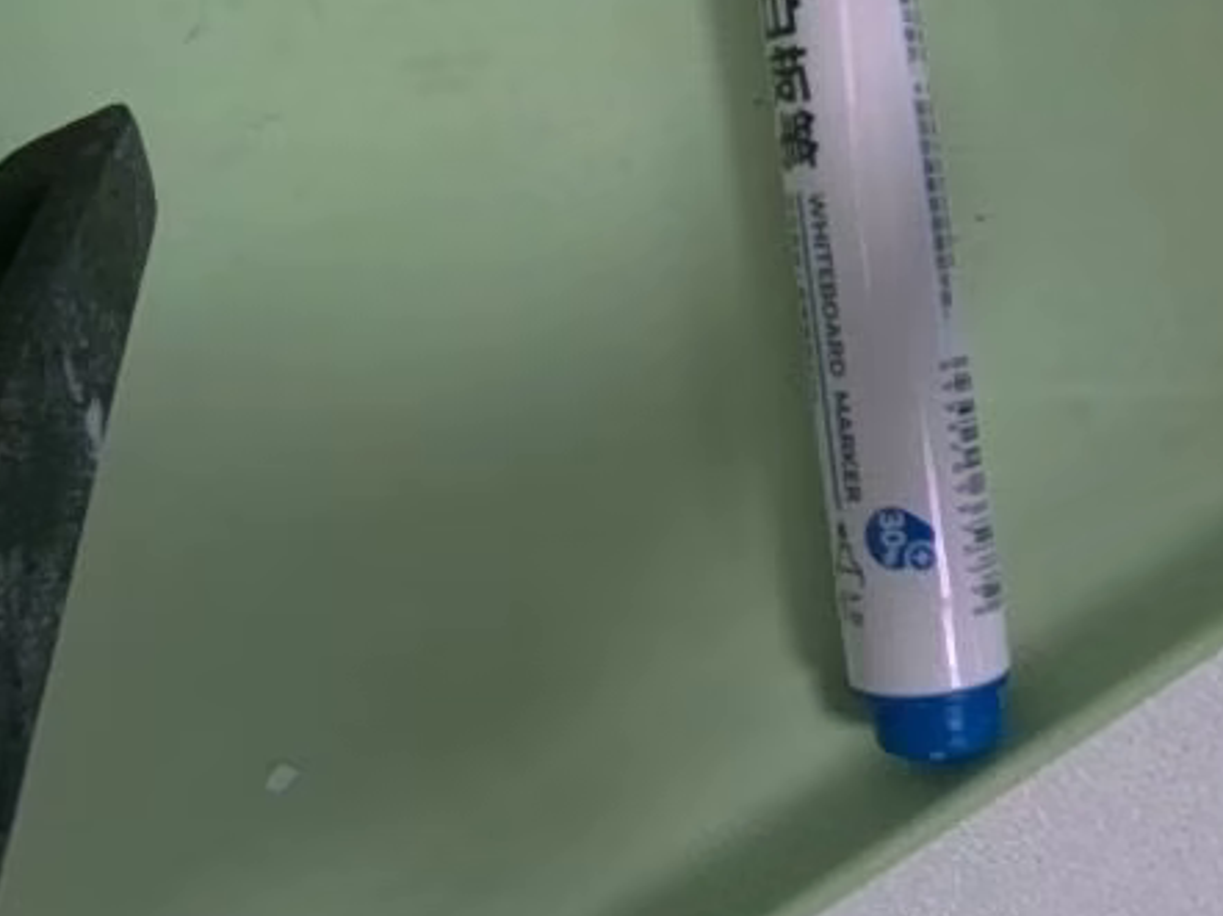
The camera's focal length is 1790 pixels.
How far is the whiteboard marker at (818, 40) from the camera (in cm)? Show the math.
Actual size ≈ 1.5 cm
Opposite edges: (764, 48), (920, 28)
Size in pixels = √((920 − 764)² + (48 − 28)²) = 157 px
Distance = focal length × actual size / size in pixels = 1790 × 1.5 / 157 = 17.1 cm
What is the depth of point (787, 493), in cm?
18.7
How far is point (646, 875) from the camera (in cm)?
18.6
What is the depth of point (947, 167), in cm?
18.9
